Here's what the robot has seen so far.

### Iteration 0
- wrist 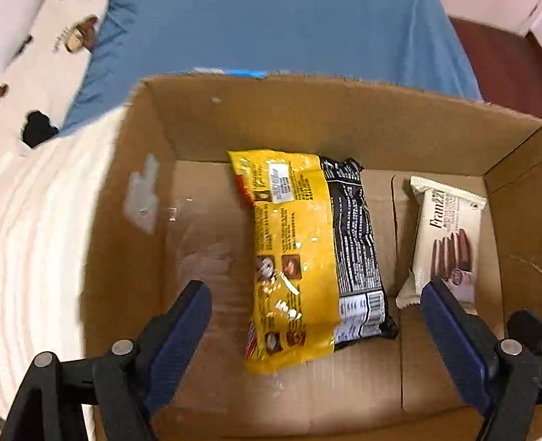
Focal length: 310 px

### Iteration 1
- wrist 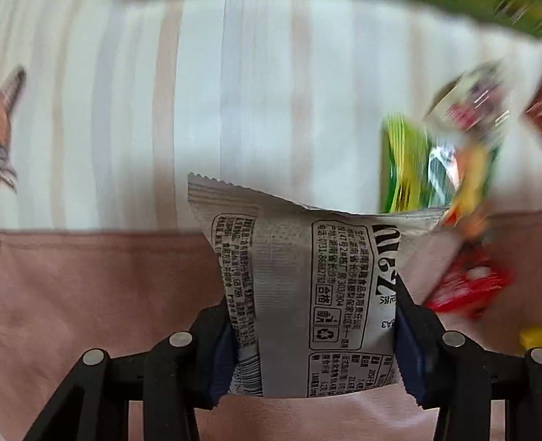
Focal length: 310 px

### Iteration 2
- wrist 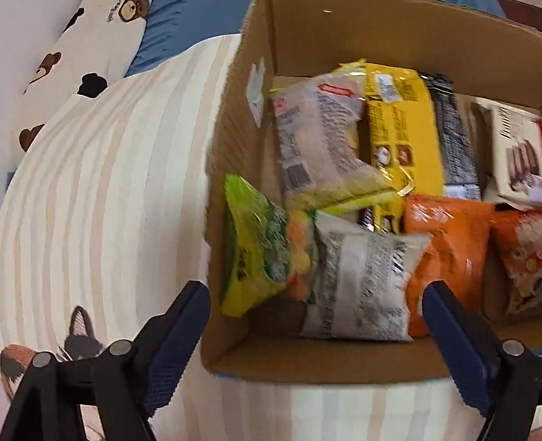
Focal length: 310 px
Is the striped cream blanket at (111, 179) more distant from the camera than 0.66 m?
no
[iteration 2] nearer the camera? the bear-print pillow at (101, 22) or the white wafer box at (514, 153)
white wafer box
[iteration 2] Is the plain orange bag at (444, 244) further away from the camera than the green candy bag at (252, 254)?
yes
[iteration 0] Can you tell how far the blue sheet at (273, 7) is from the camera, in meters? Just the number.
0.768
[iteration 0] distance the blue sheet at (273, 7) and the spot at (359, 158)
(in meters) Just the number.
0.771
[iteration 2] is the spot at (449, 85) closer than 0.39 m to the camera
yes
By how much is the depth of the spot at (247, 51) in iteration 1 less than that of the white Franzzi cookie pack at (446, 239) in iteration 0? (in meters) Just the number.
0.075
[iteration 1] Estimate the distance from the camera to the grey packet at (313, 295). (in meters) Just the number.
0.088
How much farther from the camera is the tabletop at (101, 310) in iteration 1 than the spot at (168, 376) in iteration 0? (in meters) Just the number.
0.102
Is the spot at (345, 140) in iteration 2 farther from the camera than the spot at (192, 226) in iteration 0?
no
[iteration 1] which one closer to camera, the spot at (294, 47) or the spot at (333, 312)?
spot at (333, 312)
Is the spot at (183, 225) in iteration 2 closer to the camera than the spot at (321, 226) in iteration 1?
no
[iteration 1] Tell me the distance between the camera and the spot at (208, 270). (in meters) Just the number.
0.175
